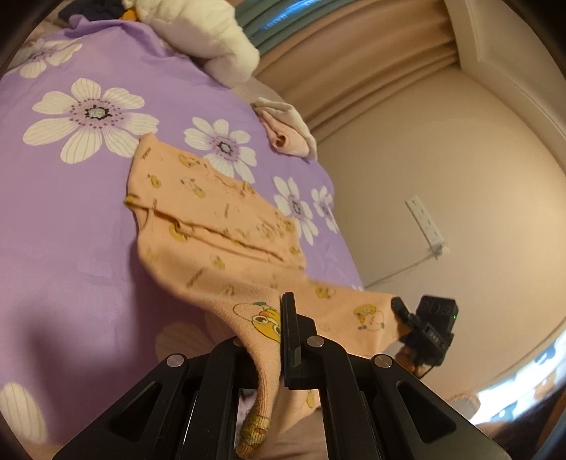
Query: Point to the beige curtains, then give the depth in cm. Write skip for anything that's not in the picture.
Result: [354, 71], 119 cm
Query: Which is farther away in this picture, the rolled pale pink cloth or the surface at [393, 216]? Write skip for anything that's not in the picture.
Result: the surface at [393, 216]
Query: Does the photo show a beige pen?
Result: no
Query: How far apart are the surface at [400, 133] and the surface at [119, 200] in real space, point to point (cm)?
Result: 171 cm
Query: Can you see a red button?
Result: no
